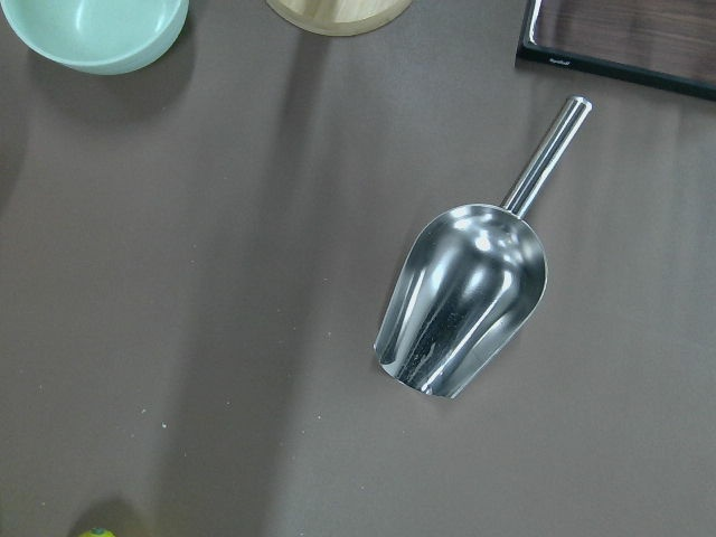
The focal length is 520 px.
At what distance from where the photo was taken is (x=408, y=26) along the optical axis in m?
0.420

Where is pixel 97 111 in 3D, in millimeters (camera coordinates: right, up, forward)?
(-210, 125, 414)

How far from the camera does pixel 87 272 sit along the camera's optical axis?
1.320ft

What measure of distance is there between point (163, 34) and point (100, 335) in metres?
0.229

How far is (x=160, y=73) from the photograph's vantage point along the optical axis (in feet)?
1.367

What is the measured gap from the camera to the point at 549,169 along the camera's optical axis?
394 mm

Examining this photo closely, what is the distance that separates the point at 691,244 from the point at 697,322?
0.061 meters

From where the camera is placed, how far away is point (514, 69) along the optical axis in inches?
16.41

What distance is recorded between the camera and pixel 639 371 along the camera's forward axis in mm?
395

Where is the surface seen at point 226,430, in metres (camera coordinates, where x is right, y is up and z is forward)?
(-0.101, -0.124, 0.391)

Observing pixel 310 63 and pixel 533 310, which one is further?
pixel 310 63

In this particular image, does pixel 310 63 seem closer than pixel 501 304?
No

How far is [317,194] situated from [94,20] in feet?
0.751

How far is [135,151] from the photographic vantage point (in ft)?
1.348

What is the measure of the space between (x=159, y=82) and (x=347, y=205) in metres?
0.182

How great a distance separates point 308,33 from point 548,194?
0.763 feet

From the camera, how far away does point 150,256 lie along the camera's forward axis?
403mm

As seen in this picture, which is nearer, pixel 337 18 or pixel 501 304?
pixel 501 304

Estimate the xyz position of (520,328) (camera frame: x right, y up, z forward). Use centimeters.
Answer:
(12.4, -4.7, 39.7)

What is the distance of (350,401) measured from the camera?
0.394 metres

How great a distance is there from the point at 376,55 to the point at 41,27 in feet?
0.835
